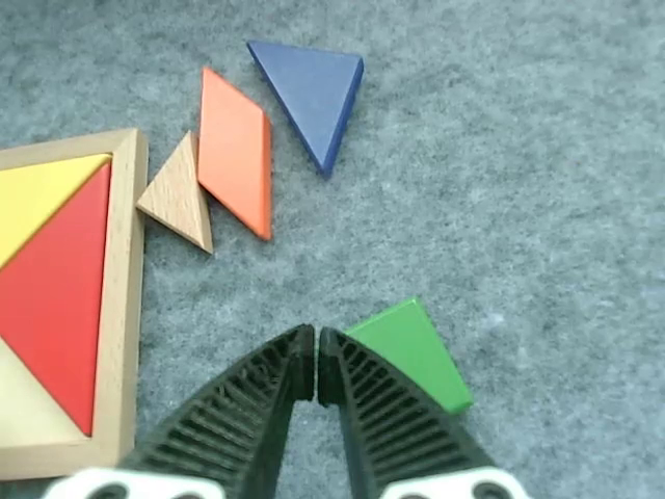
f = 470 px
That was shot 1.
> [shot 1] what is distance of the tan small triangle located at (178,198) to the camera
16.6 centimeters from the camera.
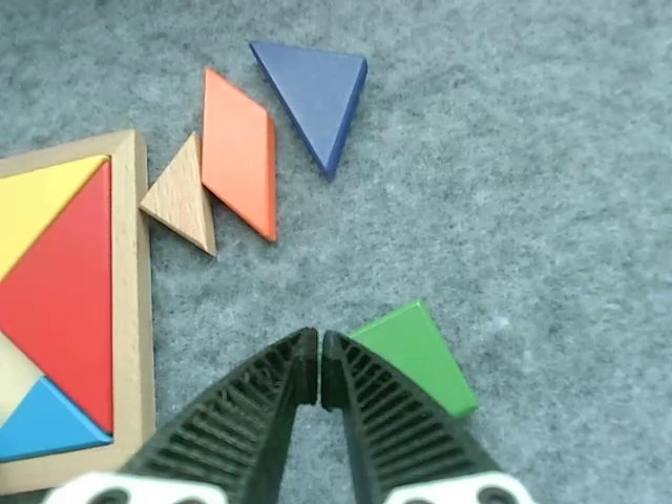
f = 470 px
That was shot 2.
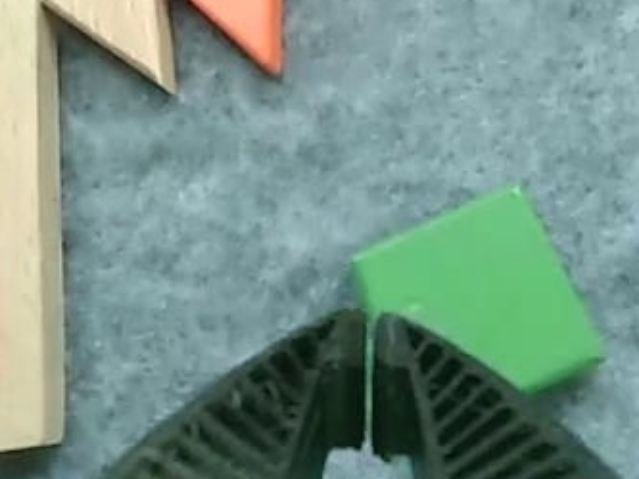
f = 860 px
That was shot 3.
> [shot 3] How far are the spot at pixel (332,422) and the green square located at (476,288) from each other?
Around 4.9 centimeters, point to point.
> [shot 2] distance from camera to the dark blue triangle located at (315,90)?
16.9 centimeters, roughly.
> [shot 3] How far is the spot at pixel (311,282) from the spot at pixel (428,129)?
Roughly 3.8 centimeters.
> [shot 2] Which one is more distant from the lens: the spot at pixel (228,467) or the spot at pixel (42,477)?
That would be the spot at pixel (42,477).
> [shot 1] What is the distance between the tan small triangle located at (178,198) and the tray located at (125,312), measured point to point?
roughly 4.3 centimeters
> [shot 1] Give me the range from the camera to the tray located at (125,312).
15.5 centimeters or so.
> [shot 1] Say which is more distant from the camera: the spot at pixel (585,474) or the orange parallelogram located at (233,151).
It's the orange parallelogram located at (233,151).
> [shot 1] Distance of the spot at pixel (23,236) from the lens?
It's 16.9 centimeters away.
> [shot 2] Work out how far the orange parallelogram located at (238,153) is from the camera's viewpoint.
Depth: 16.8 centimeters.
